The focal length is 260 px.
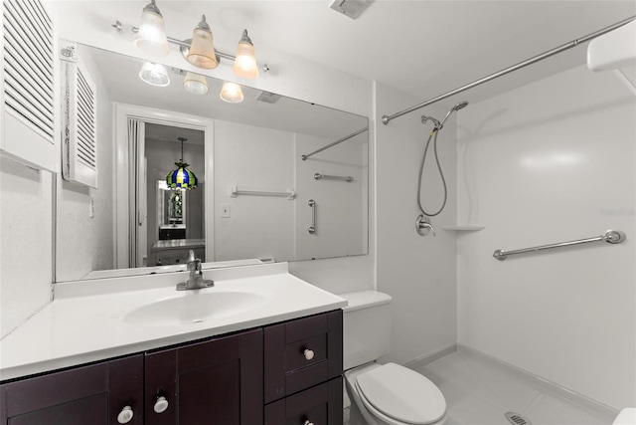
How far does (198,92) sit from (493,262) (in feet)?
7.85

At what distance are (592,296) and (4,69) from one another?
9.19ft

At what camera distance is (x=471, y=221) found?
2270 millimetres

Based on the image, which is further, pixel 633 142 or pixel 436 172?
pixel 436 172

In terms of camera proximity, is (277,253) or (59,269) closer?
(59,269)

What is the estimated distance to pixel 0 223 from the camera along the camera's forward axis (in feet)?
2.15

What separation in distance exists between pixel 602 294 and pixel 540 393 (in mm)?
791

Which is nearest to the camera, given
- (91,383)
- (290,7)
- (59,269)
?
(91,383)

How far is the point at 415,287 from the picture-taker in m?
2.06

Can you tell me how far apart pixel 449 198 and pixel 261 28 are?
75.7 inches

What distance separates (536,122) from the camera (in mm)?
1911

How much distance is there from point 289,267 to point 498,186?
1.80m

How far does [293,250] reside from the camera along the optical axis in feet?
5.08

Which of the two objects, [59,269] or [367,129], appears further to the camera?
[367,129]

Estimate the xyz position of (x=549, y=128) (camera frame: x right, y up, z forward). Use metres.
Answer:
(1.63, 0.59, 1.85)

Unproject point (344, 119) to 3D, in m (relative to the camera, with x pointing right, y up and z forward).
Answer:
(0.17, 0.61, 1.74)

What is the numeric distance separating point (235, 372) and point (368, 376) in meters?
0.85

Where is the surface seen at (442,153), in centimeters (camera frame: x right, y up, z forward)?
(107, 50, 226)

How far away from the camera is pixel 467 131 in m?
2.31

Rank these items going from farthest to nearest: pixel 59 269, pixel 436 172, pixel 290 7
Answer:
1. pixel 436 172
2. pixel 290 7
3. pixel 59 269

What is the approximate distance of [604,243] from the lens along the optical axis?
162 cm

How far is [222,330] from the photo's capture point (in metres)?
0.74

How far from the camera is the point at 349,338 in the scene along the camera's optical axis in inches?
57.3
